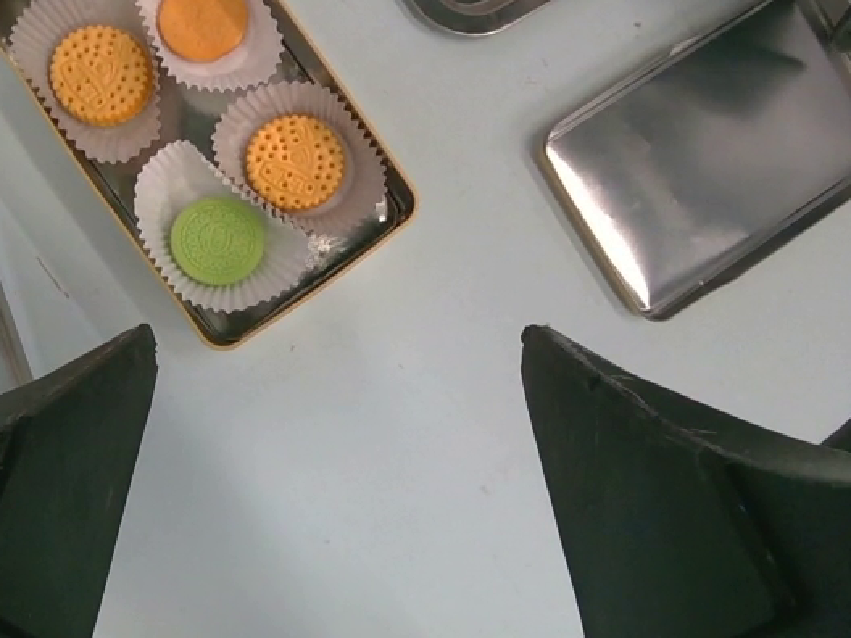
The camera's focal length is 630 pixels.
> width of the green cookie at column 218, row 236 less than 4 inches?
yes
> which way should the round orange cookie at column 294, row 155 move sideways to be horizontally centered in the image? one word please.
right
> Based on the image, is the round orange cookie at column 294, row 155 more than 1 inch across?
yes
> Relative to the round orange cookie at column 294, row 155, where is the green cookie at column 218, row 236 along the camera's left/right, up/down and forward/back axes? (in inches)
left 1.4 inches, down 1.6 inches, back 0.2 inches
